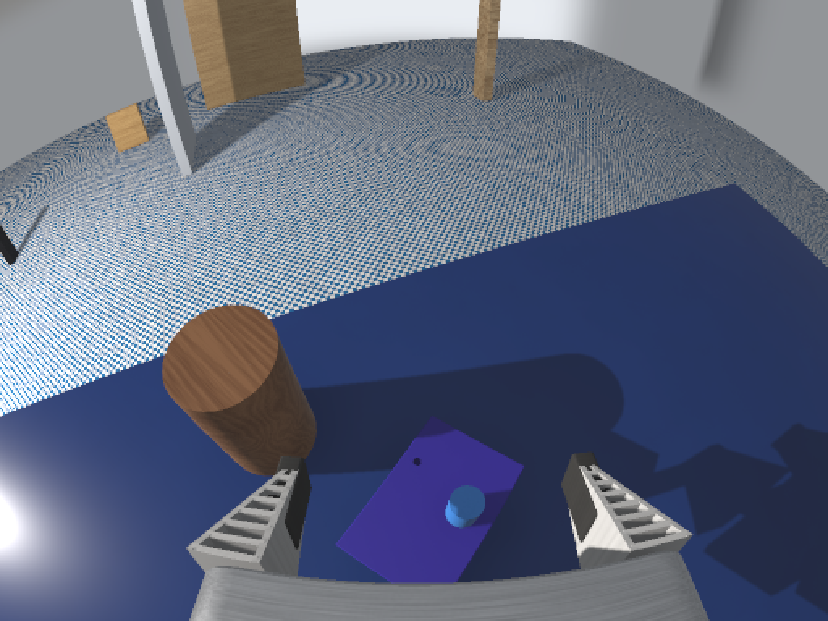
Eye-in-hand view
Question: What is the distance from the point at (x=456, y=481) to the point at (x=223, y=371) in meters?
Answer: 0.12 m.

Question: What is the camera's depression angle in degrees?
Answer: 49 deg.

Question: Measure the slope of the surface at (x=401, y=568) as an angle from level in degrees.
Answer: 0 deg.

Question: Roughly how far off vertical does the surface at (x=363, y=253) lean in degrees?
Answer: 90 deg.

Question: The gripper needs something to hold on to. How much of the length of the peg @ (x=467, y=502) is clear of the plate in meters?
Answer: 0.02 m.

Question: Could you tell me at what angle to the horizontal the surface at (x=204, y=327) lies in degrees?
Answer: 0 deg.

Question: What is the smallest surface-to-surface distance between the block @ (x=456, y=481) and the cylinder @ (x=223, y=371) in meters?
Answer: 0.06 m.

